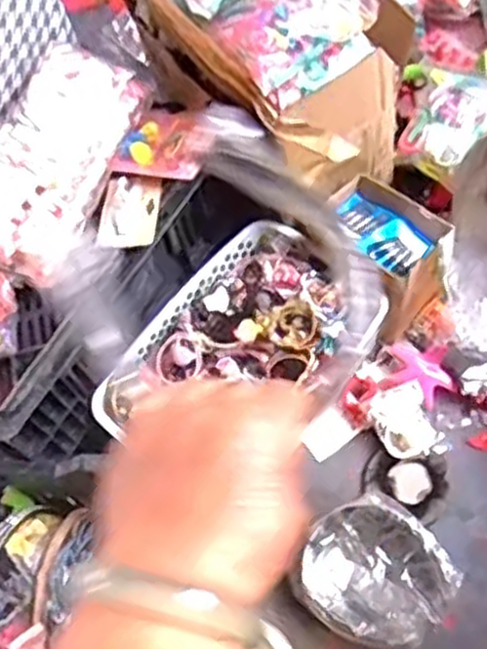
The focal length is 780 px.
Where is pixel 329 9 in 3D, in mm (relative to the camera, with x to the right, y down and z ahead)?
(81, -286, 757)

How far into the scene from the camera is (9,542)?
0.695 metres

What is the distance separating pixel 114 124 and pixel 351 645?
0.561 m

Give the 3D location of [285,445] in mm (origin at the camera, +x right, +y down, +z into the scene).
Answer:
(16, 47, 297)

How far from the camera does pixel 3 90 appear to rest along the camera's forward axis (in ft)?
2.665

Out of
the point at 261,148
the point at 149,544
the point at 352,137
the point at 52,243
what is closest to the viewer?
the point at 149,544

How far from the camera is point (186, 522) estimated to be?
0.269m

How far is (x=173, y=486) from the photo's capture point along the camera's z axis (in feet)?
0.907

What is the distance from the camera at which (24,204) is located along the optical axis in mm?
743

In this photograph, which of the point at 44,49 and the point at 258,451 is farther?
the point at 44,49

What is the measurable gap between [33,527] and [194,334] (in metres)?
0.253

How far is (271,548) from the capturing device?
0.912 feet

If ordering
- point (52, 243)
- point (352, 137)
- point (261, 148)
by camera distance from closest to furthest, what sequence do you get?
point (261, 148) < point (52, 243) < point (352, 137)

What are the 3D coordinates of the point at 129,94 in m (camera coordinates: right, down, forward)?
(-0.109, -0.221, 0.815)

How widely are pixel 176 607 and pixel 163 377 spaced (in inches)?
22.04

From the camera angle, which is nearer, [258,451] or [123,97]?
[258,451]

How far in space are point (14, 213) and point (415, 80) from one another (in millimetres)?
574

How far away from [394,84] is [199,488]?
628 millimetres

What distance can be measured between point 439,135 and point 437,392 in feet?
0.980

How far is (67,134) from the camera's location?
0.771 metres

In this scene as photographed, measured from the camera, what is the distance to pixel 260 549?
0.276m

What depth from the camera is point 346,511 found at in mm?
790

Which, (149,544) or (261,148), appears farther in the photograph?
(261,148)
